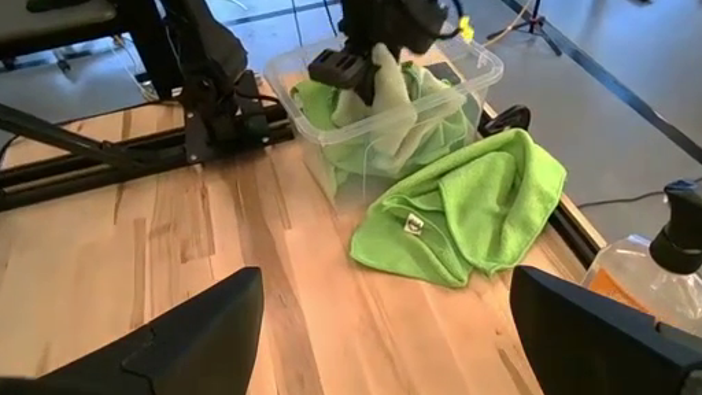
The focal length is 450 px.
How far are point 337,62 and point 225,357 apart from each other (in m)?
0.427

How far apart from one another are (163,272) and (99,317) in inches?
3.33

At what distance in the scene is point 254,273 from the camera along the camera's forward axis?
102 mm

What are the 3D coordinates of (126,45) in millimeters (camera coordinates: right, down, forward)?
(-1399, -944, 2776)

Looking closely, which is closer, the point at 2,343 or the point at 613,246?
the point at 613,246

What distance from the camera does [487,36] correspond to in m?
2.540

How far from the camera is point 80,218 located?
616 mm

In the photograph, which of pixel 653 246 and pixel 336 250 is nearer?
pixel 653 246

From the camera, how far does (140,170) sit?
25.85 inches

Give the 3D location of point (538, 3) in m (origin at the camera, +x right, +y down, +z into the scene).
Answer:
(1.062, -1.100, 2.533)

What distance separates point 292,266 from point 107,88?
240.9cm

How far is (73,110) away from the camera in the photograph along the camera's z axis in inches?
92.01

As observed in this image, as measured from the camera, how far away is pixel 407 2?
0.449m

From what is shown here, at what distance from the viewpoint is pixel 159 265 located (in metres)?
0.551

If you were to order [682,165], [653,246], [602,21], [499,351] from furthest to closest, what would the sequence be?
[602,21] > [682,165] > [499,351] > [653,246]

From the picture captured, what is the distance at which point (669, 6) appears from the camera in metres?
2.613

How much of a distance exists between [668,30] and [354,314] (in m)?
2.812

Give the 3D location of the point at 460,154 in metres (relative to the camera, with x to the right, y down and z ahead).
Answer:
(0.140, -0.055, 0.574)

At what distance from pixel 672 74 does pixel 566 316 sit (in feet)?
8.731

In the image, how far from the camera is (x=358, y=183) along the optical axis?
54.6 cm

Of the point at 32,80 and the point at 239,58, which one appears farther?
the point at 32,80

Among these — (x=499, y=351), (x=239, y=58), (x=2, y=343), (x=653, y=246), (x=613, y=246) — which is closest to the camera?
(x=653, y=246)

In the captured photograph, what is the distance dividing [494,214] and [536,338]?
47.0 centimetres
